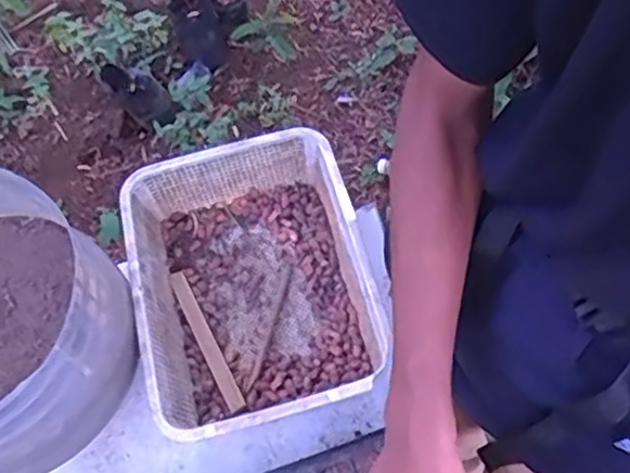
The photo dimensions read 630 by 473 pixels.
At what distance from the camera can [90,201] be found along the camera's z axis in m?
1.63

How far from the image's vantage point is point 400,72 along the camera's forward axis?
5.793 ft

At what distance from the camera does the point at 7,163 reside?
1.62 meters

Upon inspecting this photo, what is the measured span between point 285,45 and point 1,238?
1.16 meters

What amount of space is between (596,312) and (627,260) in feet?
0.33

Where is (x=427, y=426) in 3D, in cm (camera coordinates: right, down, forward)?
(7.5, 12.6, 45.5)

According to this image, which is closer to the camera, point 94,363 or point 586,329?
point 586,329

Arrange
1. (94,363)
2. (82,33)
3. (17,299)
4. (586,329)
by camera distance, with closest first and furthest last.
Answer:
1. (586,329)
2. (94,363)
3. (17,299)
4. (82,33)

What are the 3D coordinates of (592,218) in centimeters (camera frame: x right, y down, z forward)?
(14.3, -0.9, 35.0)

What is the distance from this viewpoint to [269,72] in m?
1.73

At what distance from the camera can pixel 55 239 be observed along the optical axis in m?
0.67

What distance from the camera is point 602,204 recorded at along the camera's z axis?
340 millimetres

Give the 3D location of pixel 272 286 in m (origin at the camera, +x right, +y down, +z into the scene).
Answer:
(-0.044, 0.053, 0.736)

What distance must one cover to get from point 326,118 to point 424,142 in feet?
4.10

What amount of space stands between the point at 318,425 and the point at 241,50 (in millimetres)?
1260

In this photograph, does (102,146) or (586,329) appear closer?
(586,329)

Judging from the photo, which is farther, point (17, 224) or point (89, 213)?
point (89, 213)

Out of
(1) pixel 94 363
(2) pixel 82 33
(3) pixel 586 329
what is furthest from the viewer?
(2) pixel 82 33

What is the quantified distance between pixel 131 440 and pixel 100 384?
0.11 meters

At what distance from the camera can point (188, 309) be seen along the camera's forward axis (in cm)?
73.2

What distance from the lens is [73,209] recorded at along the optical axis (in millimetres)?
1609

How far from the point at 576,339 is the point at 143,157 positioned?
1.35 metres

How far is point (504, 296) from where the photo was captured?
0.49 m
